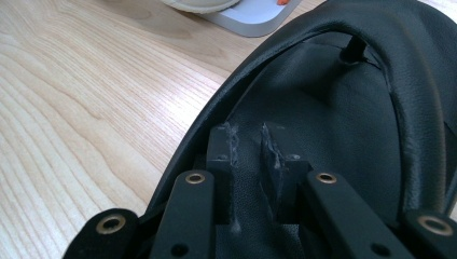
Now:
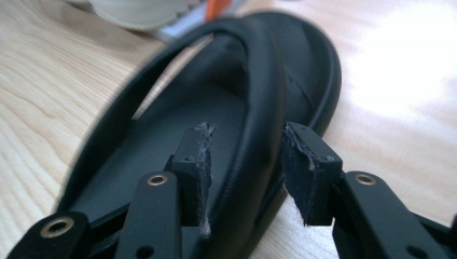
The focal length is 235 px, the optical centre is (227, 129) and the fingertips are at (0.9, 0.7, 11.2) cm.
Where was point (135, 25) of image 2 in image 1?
[192, 7]
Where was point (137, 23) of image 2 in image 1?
[195, 4]
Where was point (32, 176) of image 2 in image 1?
[84, 192]
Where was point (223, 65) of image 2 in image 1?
[314, 66]
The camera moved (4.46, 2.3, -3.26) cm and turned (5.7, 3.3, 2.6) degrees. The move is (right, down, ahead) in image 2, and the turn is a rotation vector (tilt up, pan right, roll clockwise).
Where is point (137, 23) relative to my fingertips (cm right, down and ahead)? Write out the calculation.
In image 1: (195, 4)
Lens distortion: small
With the camera's turn undone = (195, 4) rotated by (-5.7, -3.3, -2.6) degrees = (178, 33)
Parallax in x = 178 - 137 = 41 px
Pixels from centre = 178 - 227 = -49 px
Depth = (focal length * move right - pixels from centre * move ahead) / parallax = (235 * 4.46 - (-49) * (-3.26)) / 41 = (1048.1 - 159.74) / 41 = 888.36 / 41 = 21.7 cm
Right of the camera = (x - centre x) * depth / focal length = (137 - 227) * 21.7 / 235 = -8.3 cm
Down from the camera = (y - centre y) * depth / focal length = (23 - 129) * 21.7 / 235 = -9.8 cm
From the fingertips = (right, down, depth) - fingertips = (-8.3, -9.8, 21.7) - (0.9, 0.7, 11.2) = (-9.2, -10.5, 10.5) cm
Would closing now pinch that exact spot? no
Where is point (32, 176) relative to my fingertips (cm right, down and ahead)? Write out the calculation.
In image 1: (84, 192)
Lens distortion: small
With the camera's turn undone = (84, 192) rotated by (-5.7, -3.3, -2.6) degrees = (63, 228)
Parallax in y = 228 - 176 = 52 px
Pixels from centre = 228 - 129 = 99 px
Depth = (focal length * move down - pixels from centre * move ahead) / parallax = (235 * 2.3 - 99 * (-3.26)) / 52 = (540.5 - (-322.74)) / 52 = 863.24 / 52 = 16.6 cm
Right of the camera = (x - centre x) * depth / focal length = (32 - 227) * 16.6 / 235 = -13.8 cm
Down from the camera = (y - centre y) * depth / focal length = (176 - 129) * 16.6 / 235 = 3.3 cm
From the fingertips = (right, down, depth) - fingertips = (-13.8, 3.3, 16.6) - (0.9, 0.7, 11.2) = (-14.7, 2.6, 5.4) cm
Would closing now pinch that exact spot? no
